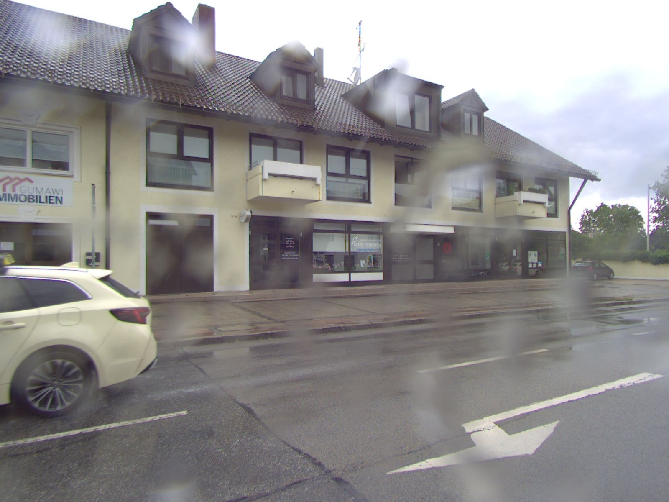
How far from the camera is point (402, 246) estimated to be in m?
18.6

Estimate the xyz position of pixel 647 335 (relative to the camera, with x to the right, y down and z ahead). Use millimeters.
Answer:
(5997, 1550, 8163)

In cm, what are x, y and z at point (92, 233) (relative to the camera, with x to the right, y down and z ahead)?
(-736, -52, 1221)

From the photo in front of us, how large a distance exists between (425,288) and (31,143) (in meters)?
14.5

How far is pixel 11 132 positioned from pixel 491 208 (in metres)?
20.4

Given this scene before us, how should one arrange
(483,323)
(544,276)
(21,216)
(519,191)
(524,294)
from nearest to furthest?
(483,323) < (21,216) < (524,294) < (519,191) < (544,276)

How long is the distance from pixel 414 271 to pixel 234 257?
9610mm

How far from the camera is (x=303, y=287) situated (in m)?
15.1

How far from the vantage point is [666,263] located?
103 ft

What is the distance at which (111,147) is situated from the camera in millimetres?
12487

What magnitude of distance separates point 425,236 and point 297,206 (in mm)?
7087

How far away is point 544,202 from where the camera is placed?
21.8 meters

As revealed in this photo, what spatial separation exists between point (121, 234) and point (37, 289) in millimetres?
9621

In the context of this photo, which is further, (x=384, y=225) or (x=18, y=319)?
(x=384, y=225)

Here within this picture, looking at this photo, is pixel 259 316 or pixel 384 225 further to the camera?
pixel 384 225

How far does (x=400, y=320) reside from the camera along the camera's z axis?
1017 cm

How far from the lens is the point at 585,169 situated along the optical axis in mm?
24770

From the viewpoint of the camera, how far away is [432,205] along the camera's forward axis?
64.5 feet

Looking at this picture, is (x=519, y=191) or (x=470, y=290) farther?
(x=519, y=191)

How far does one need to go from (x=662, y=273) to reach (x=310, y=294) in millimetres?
30340

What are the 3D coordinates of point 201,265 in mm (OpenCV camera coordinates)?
(-4573, 489, 13990)

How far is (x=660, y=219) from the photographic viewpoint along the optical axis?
36.5 m

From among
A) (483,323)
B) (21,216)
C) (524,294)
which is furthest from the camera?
(524,294)
